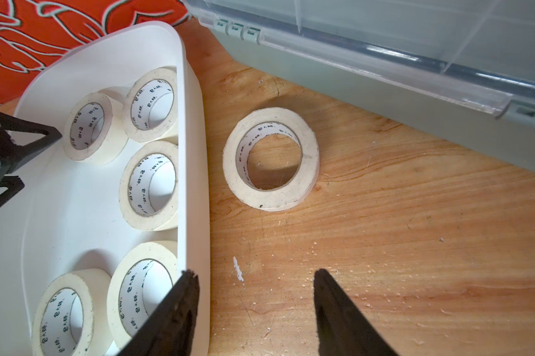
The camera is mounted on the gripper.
To swap the places of the art tape seen at [150, 184] and the lone roll seen at [270, 159], which way in the image must the art tape seen at [150, 184] move, right or left?
Answer: right
After mirroring the image horizontally, which of the two has the smaller x coordinate, the lone roll seen at [270, 159] or the art tape seen at [150, 184]?
Answer: the lone roll
